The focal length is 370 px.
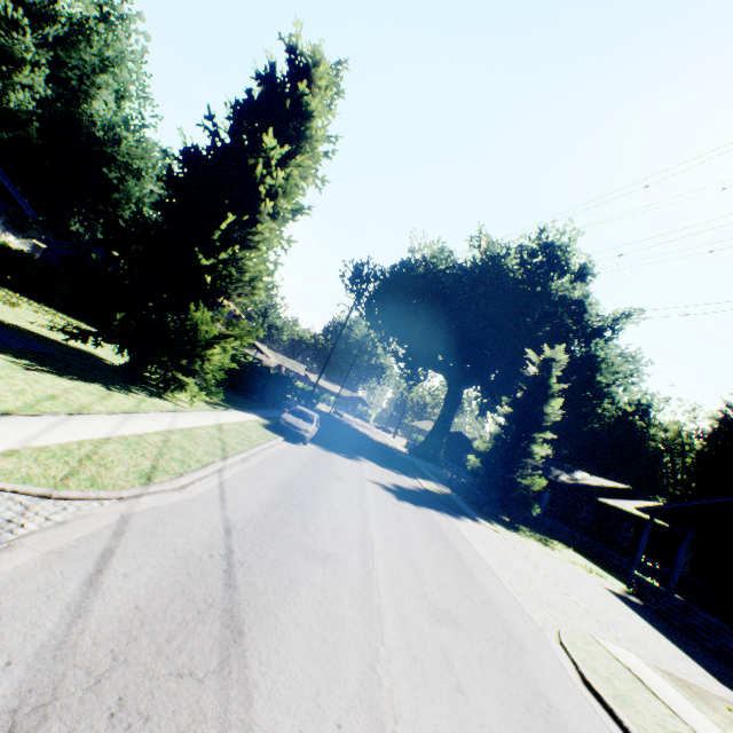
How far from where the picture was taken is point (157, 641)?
12.0 feet

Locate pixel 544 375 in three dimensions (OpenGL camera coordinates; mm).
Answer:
(13842, -668, -28484)

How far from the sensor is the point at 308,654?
4430mm

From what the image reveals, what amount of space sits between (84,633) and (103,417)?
280 inches

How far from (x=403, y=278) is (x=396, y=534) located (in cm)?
4119

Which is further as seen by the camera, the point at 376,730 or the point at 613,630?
the point at 613,630

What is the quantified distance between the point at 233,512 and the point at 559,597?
11.4 m

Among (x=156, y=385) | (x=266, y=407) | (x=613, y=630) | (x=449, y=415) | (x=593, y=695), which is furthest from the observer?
(x=449, y=415)

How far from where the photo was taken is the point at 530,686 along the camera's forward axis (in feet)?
19.8

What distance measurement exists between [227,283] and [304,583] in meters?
15.1

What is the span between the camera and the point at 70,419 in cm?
804

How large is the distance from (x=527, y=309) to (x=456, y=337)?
9.30m

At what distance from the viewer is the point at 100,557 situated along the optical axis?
444 centimetres

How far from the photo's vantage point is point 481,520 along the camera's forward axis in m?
20.8

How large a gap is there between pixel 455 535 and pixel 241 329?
1345 centimetres

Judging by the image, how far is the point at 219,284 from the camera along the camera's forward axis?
16250mm

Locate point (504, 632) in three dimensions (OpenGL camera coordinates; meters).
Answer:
(2.86, -5.51, -7.59)

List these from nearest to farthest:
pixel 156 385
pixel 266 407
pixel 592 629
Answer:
1. pixel 592 629
2. pixel 156 385
3. pixel 266 407

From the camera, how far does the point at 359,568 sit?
24.5 ft

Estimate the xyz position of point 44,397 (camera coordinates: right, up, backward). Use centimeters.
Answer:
(-783, -77, -891)

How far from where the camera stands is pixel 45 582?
373 cm

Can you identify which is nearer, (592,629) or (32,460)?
(32,460)

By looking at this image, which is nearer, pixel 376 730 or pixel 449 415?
pixel 376 730
